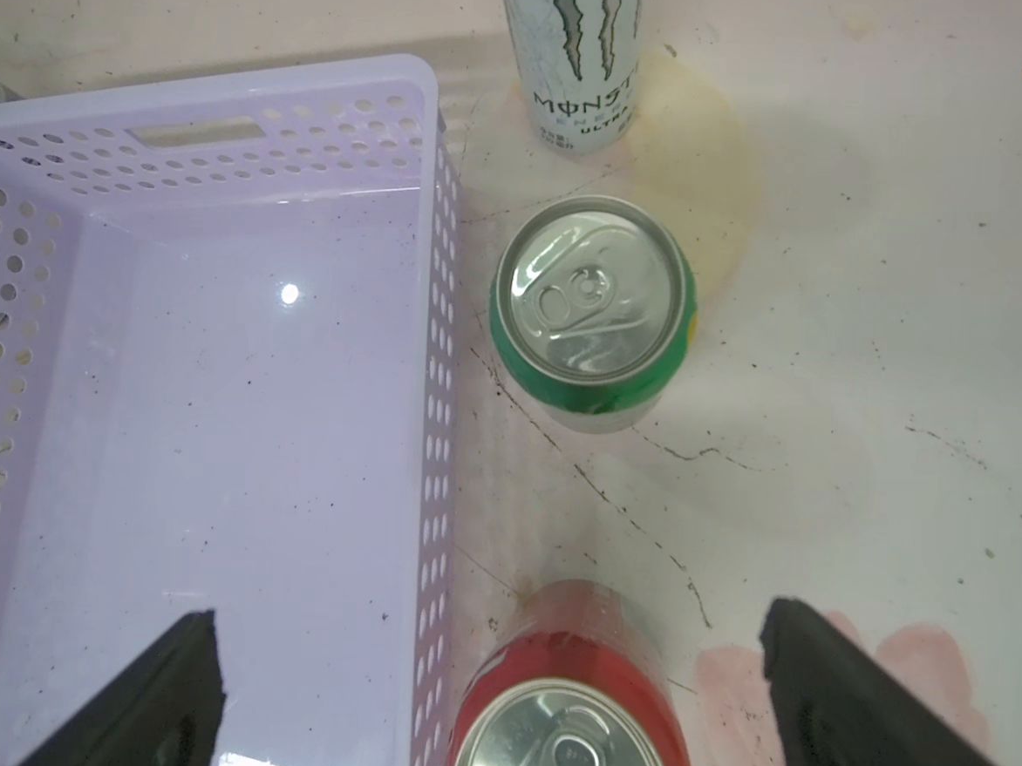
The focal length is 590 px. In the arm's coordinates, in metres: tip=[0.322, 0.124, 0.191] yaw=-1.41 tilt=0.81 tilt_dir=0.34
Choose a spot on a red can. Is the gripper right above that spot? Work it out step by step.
Red can: pixel (568, 754)
Where the gripper would land: (562, 563)
Gap right in the image ~ 0.008 m
Gap up in the image ~ -0.034 m
Image right, in the arm's axes = (cos(yaw), sin(yaw)) = (cos(-1.41), sin(-1.41)) = (0.160, -0.987)
Image up, in the arm's axes = (-sin(yaw), cos(yaw)) = (0.987, 0.160)
Move = gap right * image right + gap up * image up = 0.008 * (0.160, -0.987) + (-0.034) * (0.987, 0.160) = (-0.032, -0.013) m
New position = tip + move = (0.322, 0.124) + (-0.032, -0.013) = (0.290, 0.111) m
Length of the move = sqrt((-0.032)**2 + (-0.013)**2) = 0.035 m
Lined up (within 0.02 m)? 0.035 >= 0.02, so no
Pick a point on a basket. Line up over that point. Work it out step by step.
Basket: pixel (156, 412)
Where the gripper would land: (562, 563)
Gap right in the image ~ -0.216 m
Gap up in the image ~ 0.065 m
Image right, in the arm's axes = (cos(yaw), sin(yaw)) = (cos(-1.41), sin(-1.41)) = (0.160, -0.987)
Image up, in the arm's axes = (-sin(yaw), cos(yaw)) = (0.987, 0.160)
Move = gap right * image right + gap up * image up = -0.216 * (0.160, -0.987) + 0.065 * (0.987, 0.160) = (0.030, 0.224) m
New position = tip + move = (0.322, 0.124) + (0.030, 0.224) = (0.352, 0.348) m
Length of the move = sqrt(0.030**2 + 0.224**2) = 0.226 m
Lined up already (within 0.02 m)? 0.226 >= 0.02, so no
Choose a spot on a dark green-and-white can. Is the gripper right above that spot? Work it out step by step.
Dark green-and-white can: pixel (592, 288)
Where the gripper would land: (562, 563)
Gap right in the image ~ 0.019 m
Gap up in the image ~ 0.077 m
Image right, in the arm's axes = (cos(yaw), sin(yaw)) = (cos(-1.41), sin(-1.41)) = (0.160, -0.987)
Image up, in the arm's axes = (-sin(yaw), cos(yaw)) = (0.987, 0.160)
Move = gap right * image right + gap up * image up = 0.019 * (0.160, -0.987) + 0.077 * (0.987, 0.160) = (0.079, -0.006) m
New position = tip + move = (0.322, 0.124) + (0.079, -0.006) = (0.401, 0.118) m
Length of the move = sqrt(0.079**2 + (-0.006)**2) = 0.079 m
Lined up (within 0.02 m)? 0.079 >= 0.02, so no
